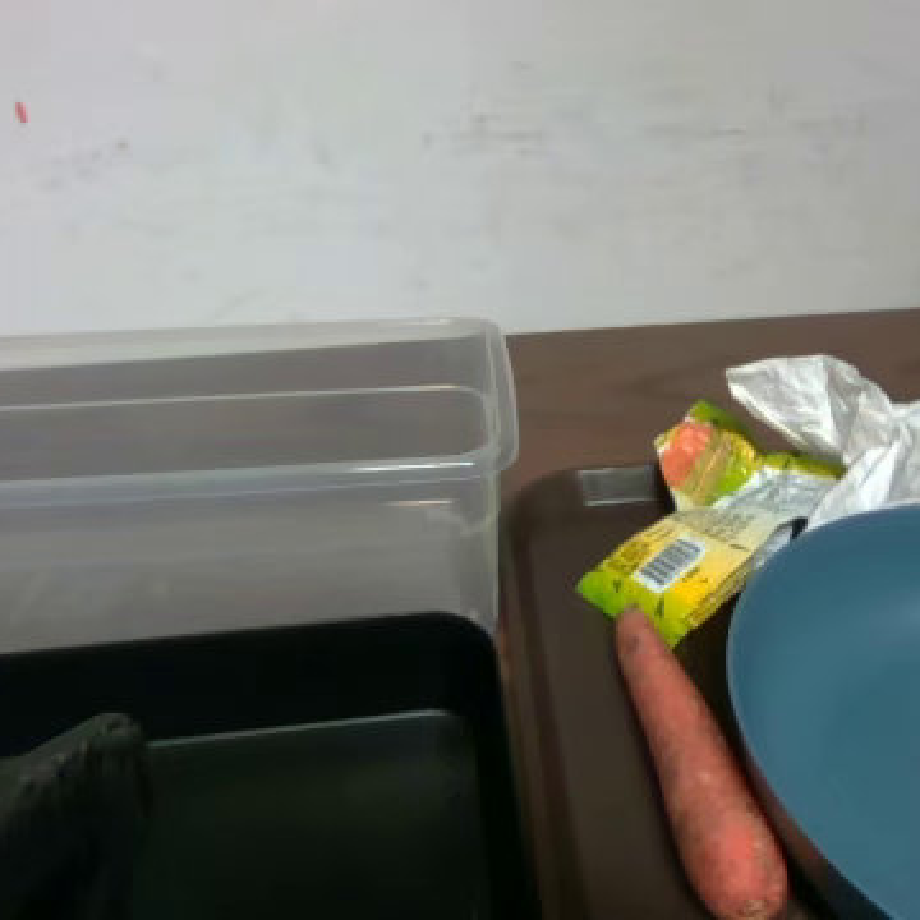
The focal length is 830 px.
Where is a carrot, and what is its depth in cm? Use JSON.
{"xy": [721, 829], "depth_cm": 23.7}
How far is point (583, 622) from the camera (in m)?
0.35
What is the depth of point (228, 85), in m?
0.51
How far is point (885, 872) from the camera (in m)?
0.25
